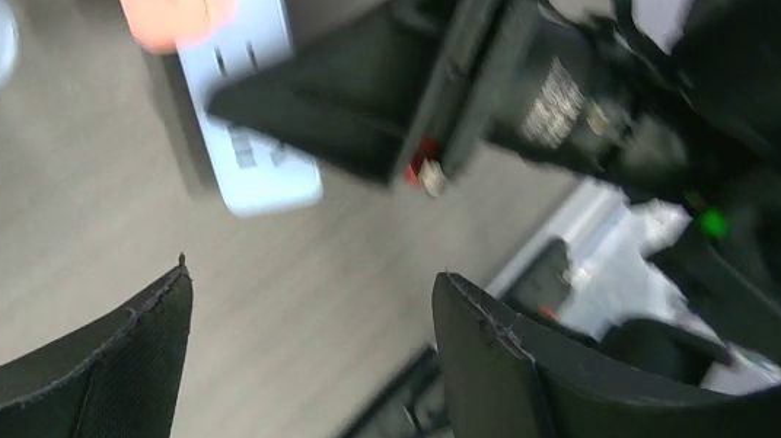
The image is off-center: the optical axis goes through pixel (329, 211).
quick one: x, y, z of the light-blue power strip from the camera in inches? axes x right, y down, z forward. (-1.1, -0.6, 9.6)
